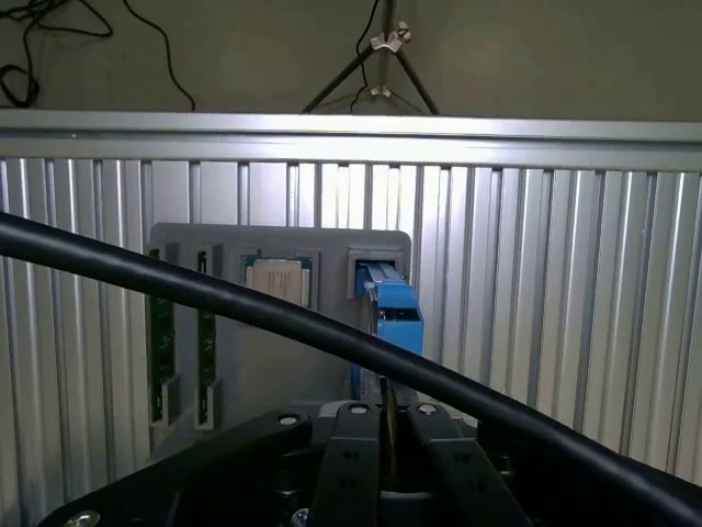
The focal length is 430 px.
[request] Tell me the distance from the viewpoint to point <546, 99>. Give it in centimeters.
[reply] I'd say 115.8 cm.
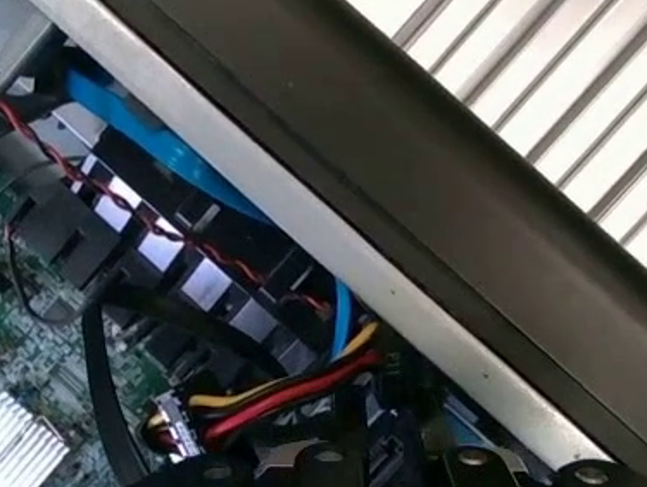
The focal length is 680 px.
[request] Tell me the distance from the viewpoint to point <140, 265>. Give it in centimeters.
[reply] I'd say 24.0 cm.
